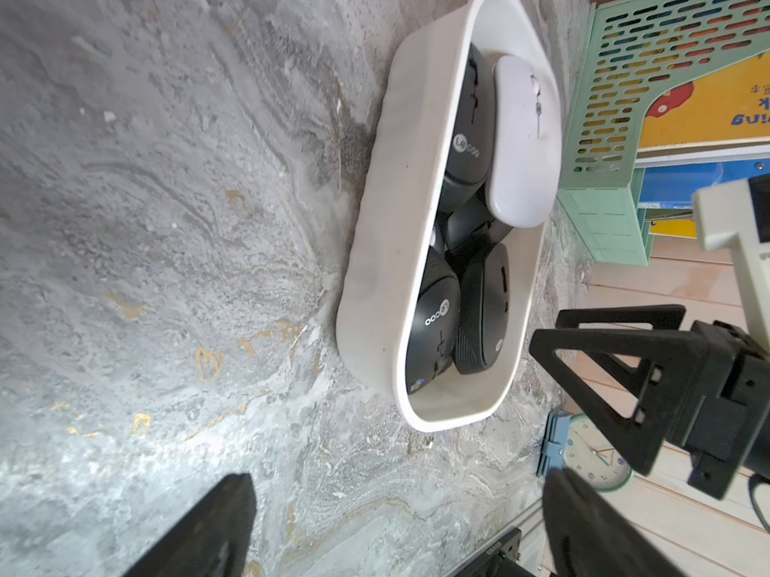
Question: Are the gripper fingertips closer than 200 millimeters to the top mouse at pixel column 470, row 151?
(A) Yes
(B) No
Answer: A

Question: Please state the horizontal and vertical adjustment that aligns the gripper's axis with the white mouse at pixel column 528, row 137.
(A) right by 88 millimeters, up by 56 millimeters
(B) right by 88 millimeters, down by 56 millimeters
(C) left by 88 millimeters, up by 56 millimeters
(D) left by 88 millimeters, down by 56 millimeters
Answer: A

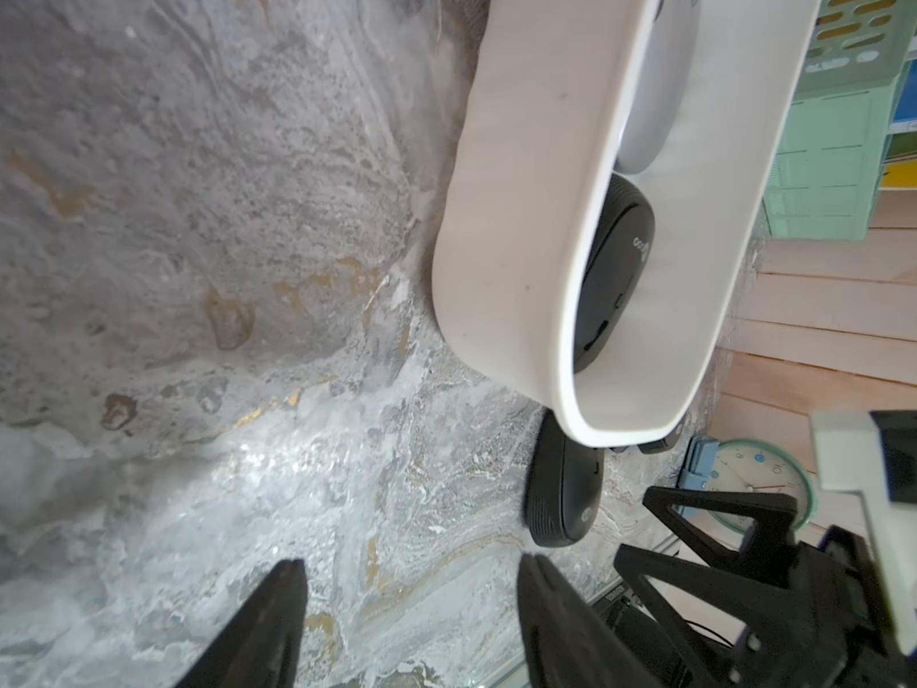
Question: Are the gripper fingertips closer than 300 millimeters to the black mouse at pixel column 564, row 471?
(A) Yes
(B) No
Answer: A

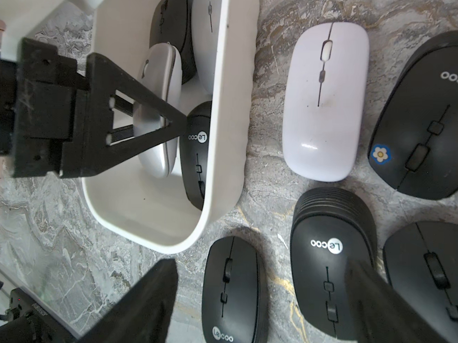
Question: Are the gripper fingertips closer than 70 millimeters to the white mouse at pixel column 160, row 70?
(A) Yes
(B) No
Answer: B

